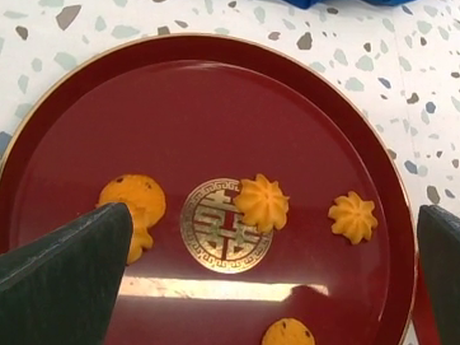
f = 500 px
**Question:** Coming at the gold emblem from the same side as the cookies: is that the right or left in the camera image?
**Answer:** Right

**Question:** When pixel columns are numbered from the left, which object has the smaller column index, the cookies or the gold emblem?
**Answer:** The gold emblem

